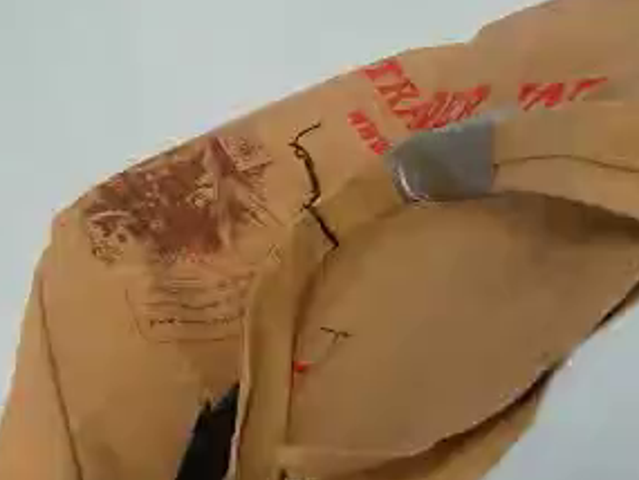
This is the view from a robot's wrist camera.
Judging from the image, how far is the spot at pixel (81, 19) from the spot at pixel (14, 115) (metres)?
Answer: I'd say 0.169 m.
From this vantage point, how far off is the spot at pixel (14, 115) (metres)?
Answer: Estimated at 0.768 m.
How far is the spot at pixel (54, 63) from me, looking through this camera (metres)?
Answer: Estimated at 0.760 m.
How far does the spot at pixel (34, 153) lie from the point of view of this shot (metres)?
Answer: About 0.762 m from the camera.
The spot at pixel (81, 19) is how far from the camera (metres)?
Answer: Close to 0.756 m.
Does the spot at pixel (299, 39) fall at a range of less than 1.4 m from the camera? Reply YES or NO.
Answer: YES
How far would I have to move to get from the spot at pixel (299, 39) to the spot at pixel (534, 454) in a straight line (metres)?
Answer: That's roughly 0.592 m.
